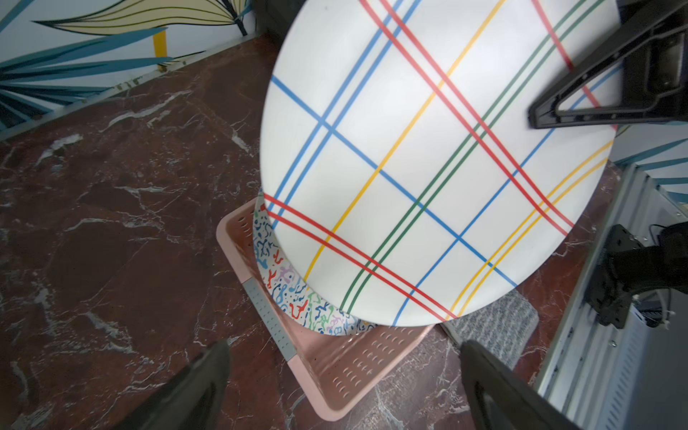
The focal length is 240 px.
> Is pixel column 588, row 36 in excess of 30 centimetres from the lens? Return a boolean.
false
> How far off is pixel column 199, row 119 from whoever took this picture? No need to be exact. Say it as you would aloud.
thirty-seven centimetres
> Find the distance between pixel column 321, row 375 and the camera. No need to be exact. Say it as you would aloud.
twenty-nine centimetres
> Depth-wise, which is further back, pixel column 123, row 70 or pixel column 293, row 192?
pixel column 123, row 70
